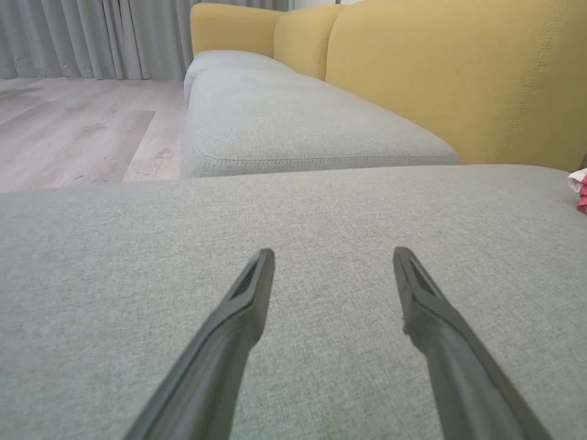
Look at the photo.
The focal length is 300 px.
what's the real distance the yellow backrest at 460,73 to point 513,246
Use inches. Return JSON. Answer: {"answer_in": 24.3}
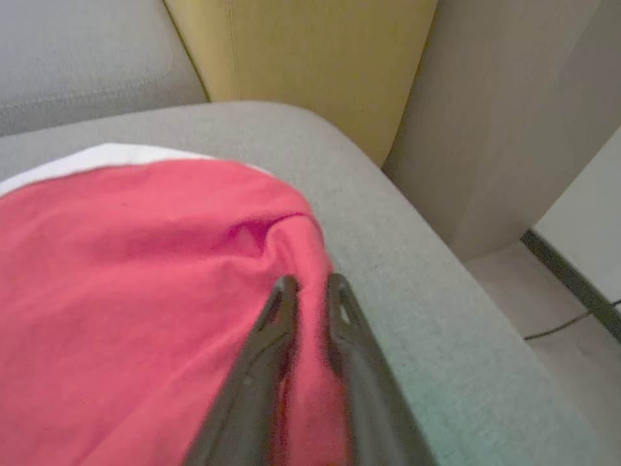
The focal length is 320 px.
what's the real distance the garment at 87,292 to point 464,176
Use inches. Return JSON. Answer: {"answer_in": 20.4}
